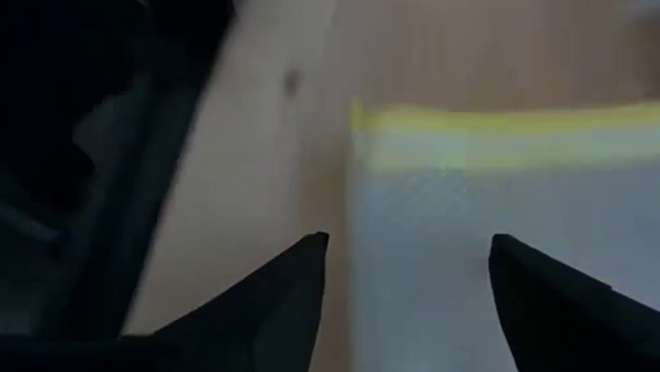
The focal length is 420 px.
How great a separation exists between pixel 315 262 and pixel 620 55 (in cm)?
18.7

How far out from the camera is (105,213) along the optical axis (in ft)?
0.39

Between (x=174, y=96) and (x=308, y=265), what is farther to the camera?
(x=174, y=96)

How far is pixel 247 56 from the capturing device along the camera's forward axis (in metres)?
0.14

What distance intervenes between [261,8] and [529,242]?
12.2 centimetres

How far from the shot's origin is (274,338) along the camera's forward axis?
0.07 meters

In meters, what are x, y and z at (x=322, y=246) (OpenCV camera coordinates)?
(-0.002, 0.015, 0.103)

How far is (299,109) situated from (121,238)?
0.06 metres

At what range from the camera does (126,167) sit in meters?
0.12

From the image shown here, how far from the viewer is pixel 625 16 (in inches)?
7.61

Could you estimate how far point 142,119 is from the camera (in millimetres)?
123

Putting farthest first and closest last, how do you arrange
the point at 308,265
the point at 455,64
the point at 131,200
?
1. the point at 455,64
2. the point at 131,200
3. the point at 308,265

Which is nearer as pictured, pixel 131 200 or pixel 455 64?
pixel 131 200

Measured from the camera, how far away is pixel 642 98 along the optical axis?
18.7cm

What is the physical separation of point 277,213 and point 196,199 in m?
0.02

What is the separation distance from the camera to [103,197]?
0.12 metres

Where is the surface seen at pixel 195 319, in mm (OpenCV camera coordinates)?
(-20, 20, 66)

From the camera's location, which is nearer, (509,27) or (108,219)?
(108,219)

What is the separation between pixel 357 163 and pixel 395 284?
41 mm

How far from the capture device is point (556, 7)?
0.18 metres

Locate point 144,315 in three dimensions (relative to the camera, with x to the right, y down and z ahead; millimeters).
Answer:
(-49, 34, 115)

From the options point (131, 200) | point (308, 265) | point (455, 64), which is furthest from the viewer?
point (455, 64)
